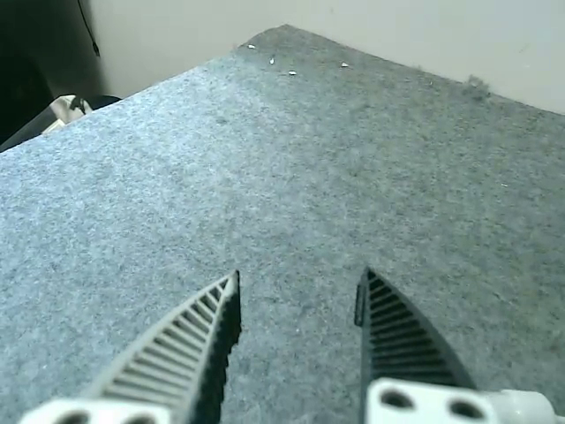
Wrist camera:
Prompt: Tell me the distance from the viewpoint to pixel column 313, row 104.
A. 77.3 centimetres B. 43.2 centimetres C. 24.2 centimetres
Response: B

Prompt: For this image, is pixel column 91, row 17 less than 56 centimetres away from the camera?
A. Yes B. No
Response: B

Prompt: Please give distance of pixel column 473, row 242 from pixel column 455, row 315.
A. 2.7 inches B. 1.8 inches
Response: A

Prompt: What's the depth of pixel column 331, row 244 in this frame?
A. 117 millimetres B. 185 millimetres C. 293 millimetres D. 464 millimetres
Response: C

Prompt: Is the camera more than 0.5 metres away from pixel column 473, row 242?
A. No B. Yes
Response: A

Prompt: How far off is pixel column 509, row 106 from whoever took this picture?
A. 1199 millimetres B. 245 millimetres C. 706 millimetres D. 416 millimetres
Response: D

